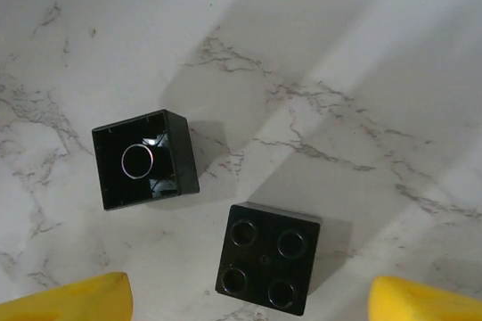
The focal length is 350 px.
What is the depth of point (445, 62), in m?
0.13
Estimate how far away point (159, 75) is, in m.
0.15
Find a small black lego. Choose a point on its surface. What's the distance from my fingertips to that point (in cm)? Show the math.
Where the fingertips would meet: pixel (250, 293), depth ≈ 9.3 cm
Small black lego: pixel (144, 152), depth ≈ 12.8 cm
Forward = object depth − fingertip depth = 12.8 − 9.3 = 3.5 cm
Right of the fingertips ≈ -3.9 cm
Down from the fingertips ≈ -3.8 cm
Total distance = √(forward² + right² + down²) = √(3.5² + (-3.9)² + (-3.8)²) = 6.5 cm
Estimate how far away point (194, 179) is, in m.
0.14
